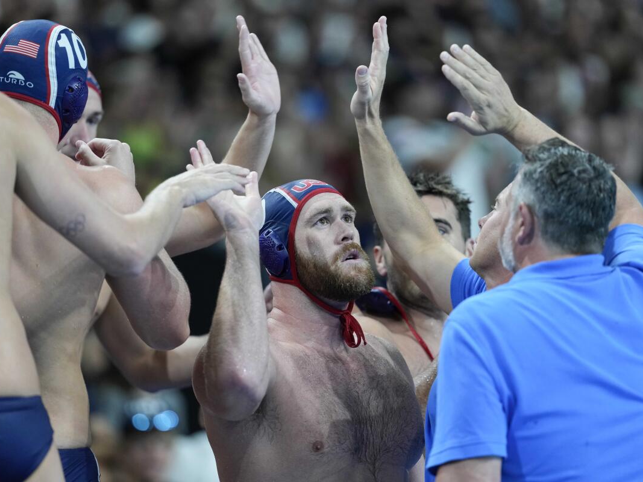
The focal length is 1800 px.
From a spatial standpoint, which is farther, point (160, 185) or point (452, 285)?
point (452, 285)

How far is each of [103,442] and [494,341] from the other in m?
6.85

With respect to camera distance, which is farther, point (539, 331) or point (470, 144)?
point (470, 144)

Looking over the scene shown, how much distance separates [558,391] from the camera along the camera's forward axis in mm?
4827

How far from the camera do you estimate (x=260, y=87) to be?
7.68 metres

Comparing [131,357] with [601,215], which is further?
[131,357]

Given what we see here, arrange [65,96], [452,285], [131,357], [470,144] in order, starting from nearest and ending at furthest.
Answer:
[65,96]
[452,285]
[131,357]
[470,144]

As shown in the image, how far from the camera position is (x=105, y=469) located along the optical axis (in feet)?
37.0

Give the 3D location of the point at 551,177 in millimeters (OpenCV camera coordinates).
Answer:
(664, -184, 5210)

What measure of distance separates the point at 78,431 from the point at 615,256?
183 centimetres

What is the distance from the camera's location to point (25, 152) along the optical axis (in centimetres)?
477

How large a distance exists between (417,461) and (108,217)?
8.96 feet

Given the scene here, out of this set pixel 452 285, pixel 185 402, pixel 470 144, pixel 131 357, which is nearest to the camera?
pixel 452 285

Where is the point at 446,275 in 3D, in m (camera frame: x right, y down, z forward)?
(0.51, 0.14, 7.35)

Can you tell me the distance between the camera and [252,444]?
6481mm

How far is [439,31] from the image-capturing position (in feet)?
62.3

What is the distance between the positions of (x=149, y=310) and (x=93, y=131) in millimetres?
3116

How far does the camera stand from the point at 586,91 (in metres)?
19.6

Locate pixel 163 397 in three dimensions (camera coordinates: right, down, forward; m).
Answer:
(-1.07, 1.07, 12.22)

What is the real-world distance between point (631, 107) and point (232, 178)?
1386cm

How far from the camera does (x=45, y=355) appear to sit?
5712 millimetres

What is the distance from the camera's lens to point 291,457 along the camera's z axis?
21.4ft

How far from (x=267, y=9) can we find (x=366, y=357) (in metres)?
10.6
